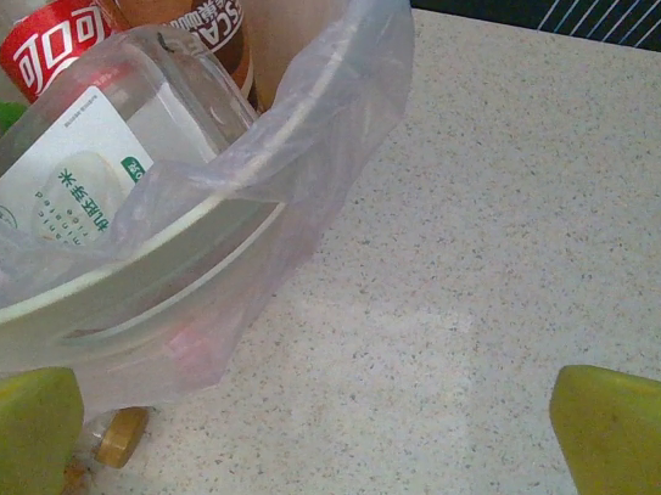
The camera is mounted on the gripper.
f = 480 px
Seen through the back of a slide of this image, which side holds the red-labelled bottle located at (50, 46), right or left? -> right
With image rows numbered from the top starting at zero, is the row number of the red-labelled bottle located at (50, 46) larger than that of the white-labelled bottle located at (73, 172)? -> no
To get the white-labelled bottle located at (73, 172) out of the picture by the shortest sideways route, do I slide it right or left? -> left
